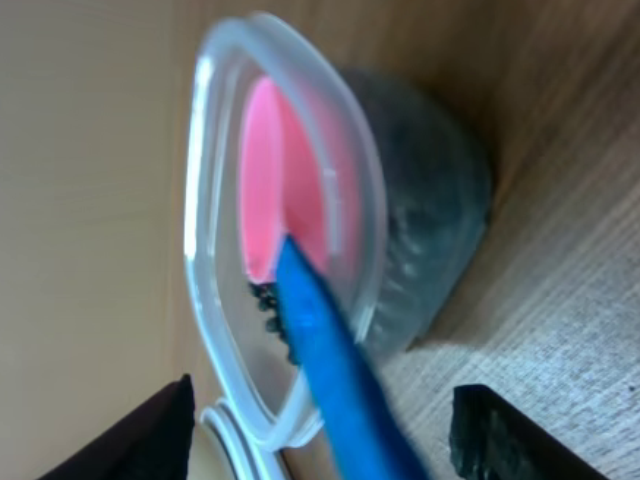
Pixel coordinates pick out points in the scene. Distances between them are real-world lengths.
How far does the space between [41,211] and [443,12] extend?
499 mm

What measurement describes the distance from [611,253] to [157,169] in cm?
50.8

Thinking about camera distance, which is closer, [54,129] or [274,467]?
[274,467]

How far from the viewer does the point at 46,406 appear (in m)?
0.76

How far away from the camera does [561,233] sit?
145 millimetres

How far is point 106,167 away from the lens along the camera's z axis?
1.719 feet

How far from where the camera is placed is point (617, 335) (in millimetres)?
135

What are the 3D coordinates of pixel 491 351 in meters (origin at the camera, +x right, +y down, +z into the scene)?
(0.065, 0.042, 0.178)

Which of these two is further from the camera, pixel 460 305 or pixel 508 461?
pixel 460 305

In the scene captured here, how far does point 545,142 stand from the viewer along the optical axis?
0.473 ft

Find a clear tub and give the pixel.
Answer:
(437, 189)

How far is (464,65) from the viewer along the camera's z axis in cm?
16.6

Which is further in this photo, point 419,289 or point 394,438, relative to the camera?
point 419,289

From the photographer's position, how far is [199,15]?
0.40 meters

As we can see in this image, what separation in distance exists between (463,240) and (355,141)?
6.6 centimetres

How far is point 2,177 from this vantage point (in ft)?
1.57

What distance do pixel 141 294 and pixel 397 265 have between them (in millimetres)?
612

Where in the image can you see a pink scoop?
(270, 160)

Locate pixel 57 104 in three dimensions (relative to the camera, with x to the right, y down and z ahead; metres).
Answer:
(-0.250, -0.129, 0.454)
